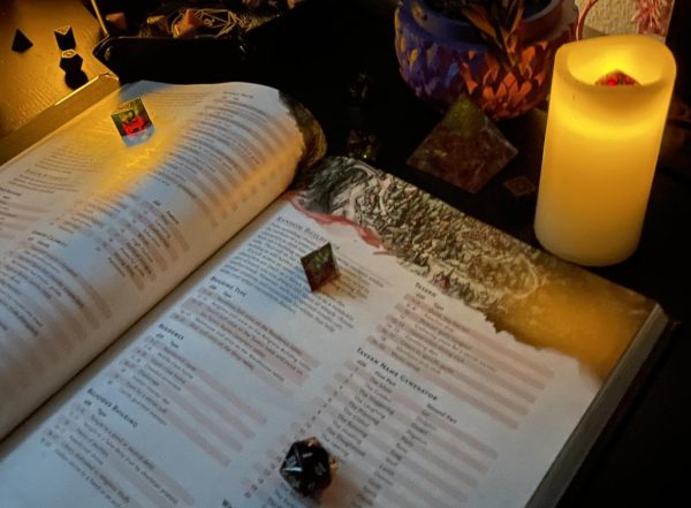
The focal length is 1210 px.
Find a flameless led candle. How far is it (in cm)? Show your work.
Location: (601, 146)
Edges: (578, 262), (624, 36)
Apparent size = sqrt((624 - 578)**2 + (262 - 36)**2) = 231 px
Actual size ~ 11.2 cm
Depth = focal length * actual size / apparent size = 1210 * 11.2 / 231 = 58.7 cm
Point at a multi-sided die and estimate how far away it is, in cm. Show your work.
Location: (308, 467)
Edges: (303, 440), (313, 493)
Apparent size = sqrt((313 - 303)**2 + (493 - 440)**2) = 54 px
Actual size ~ 2.4 cm
Depth = focal length * actual size / apparent size = 1210 * 2.4 / 54 = 53.8 cm
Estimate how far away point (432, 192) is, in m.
0.68
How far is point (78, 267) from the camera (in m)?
0.62
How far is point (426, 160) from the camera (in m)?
0.69
